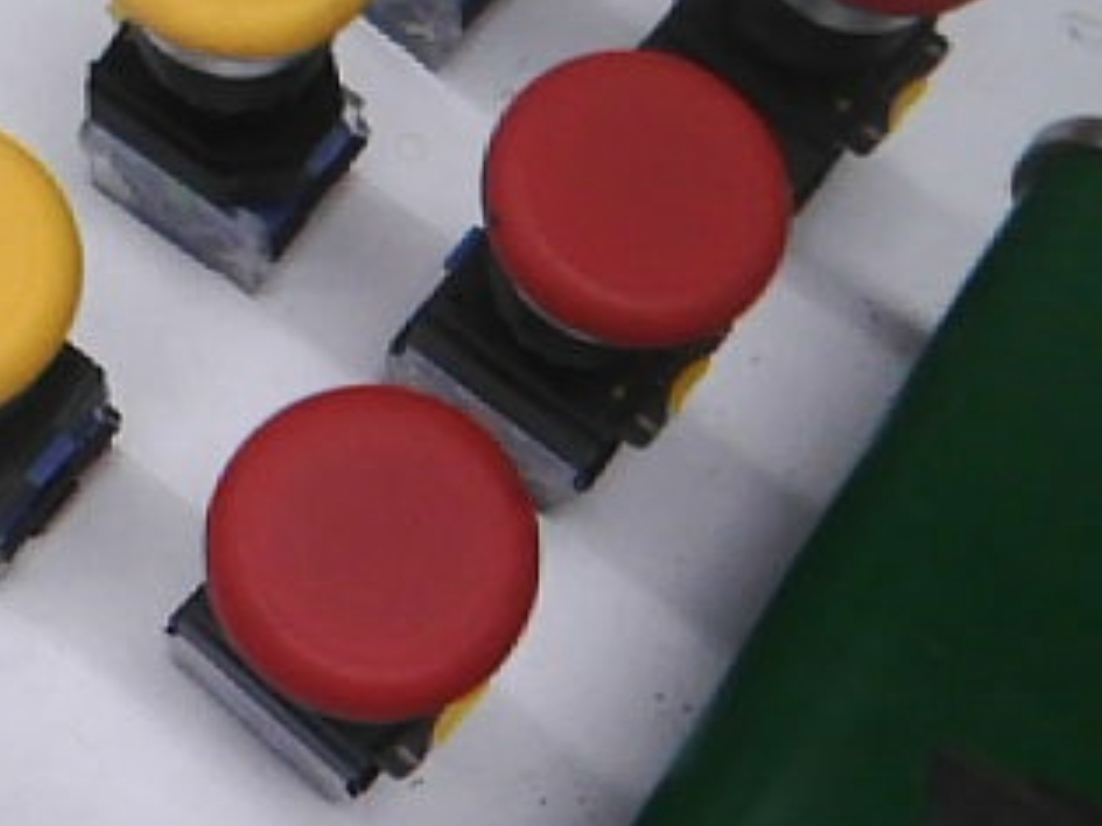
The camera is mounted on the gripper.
Query: What's the camera's distance to the red button located at column 369, row 512?
[a] 46 mm
[b] 192 mm
[c] 119 mm
[d] 74 mm
Result: b
Query: Tell me if the red button located at column 369, row 512 would slide into a 19 mm opening without touching the sides.
[a] Yes
[b] No
Result: b
